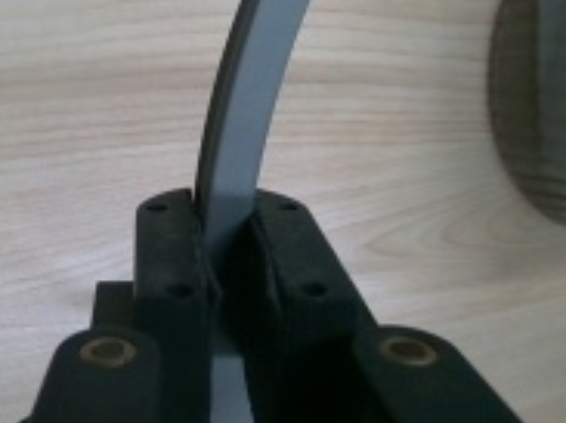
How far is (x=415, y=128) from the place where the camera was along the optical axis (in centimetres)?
32.6

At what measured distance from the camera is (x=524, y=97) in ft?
1.177

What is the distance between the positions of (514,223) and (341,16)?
0.153 metres

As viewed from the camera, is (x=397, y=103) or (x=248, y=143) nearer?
(x=248, y=143)

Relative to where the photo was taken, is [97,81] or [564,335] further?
[564,335]

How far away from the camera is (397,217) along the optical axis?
1.075ft

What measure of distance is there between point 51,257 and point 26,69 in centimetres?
6.8

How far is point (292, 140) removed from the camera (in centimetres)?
28.8

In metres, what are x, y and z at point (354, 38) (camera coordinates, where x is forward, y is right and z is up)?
(0.298, 0.029, 0.074)

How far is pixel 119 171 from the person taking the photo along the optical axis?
9.60 inches

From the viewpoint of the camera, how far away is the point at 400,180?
1.068ft

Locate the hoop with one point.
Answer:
(267, 118)

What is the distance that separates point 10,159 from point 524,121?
25.5cm

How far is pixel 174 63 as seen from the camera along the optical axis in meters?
0.251

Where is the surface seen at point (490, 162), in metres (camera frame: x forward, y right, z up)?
(0.358, 0.100, 0.025)

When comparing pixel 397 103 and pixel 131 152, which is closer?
pixel 131 152

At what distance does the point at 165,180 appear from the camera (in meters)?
0.256

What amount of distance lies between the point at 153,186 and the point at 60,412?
0.195m
